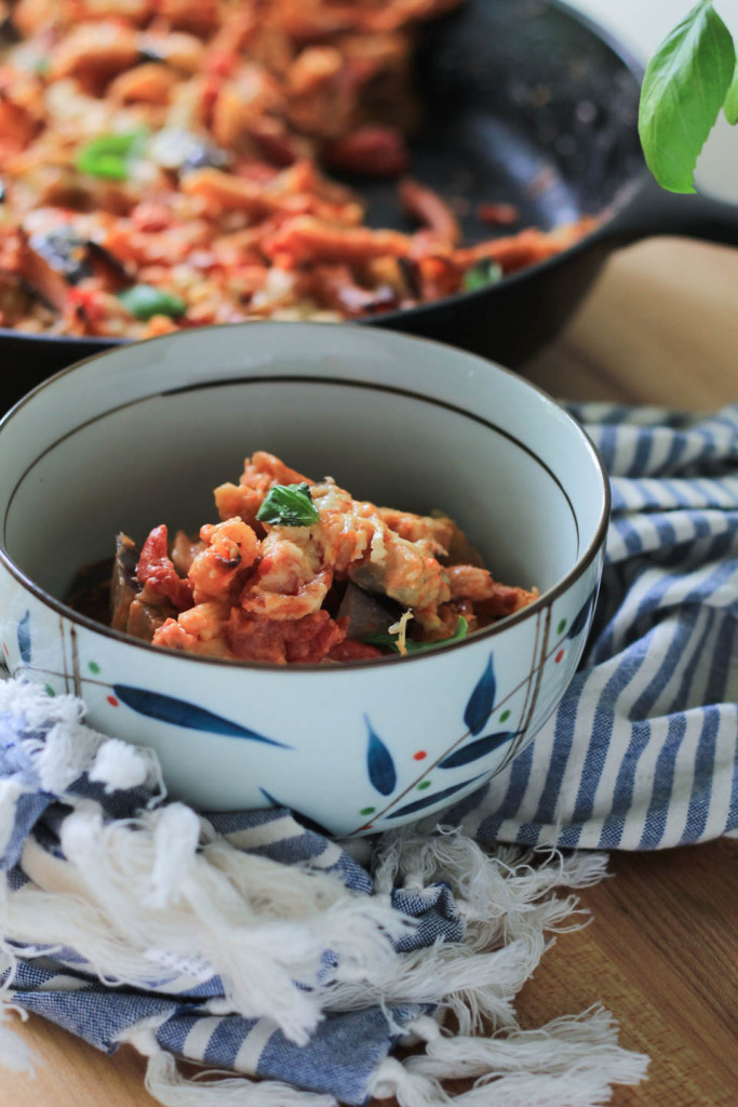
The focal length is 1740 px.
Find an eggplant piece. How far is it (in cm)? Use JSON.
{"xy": [134, 596], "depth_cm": 42.7}
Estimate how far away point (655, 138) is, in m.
0.396
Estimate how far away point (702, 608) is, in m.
0.489
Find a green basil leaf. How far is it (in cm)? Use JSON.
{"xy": [419, 645], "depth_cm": 42.5}
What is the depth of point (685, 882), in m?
0.440
